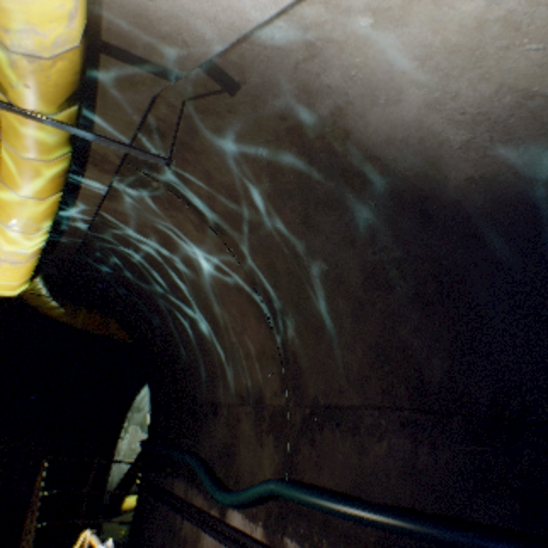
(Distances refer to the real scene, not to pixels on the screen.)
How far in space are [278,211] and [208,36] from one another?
136 cm

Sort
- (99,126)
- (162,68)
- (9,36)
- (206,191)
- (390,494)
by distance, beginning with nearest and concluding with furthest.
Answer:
(9,36)
(162,68)
(390,494)
(99,126)
(206,191)

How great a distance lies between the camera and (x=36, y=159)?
3359mm

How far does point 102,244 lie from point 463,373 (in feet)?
15.4

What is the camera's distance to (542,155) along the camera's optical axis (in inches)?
96.4

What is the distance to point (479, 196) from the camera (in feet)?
8.79

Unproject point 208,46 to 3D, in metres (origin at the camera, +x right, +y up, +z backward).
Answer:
(-0.32, 1.13, -2.69)

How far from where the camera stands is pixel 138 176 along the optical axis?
14.8 ft

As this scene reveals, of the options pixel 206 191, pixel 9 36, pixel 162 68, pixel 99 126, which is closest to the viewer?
pixel 9 36

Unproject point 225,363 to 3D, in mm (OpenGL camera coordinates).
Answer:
(-477, -919, -5794)

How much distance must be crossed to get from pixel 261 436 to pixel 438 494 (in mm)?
2196

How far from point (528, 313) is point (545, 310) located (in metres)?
0.09

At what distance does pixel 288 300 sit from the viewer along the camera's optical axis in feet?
13.8

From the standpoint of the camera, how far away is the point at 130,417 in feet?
53.0

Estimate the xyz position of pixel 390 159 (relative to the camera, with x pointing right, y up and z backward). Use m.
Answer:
(0.64, 0.62, -2.87)

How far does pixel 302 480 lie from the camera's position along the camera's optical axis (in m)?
4.21

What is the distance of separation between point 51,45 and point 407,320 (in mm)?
2340

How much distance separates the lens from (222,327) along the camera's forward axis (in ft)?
18.4

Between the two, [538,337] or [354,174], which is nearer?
[538,337]

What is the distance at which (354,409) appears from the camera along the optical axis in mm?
3650

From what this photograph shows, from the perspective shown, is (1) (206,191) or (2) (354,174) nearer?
(2) (354,174)

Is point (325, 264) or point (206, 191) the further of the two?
point (206, 191)

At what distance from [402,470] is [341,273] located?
49.3 inches
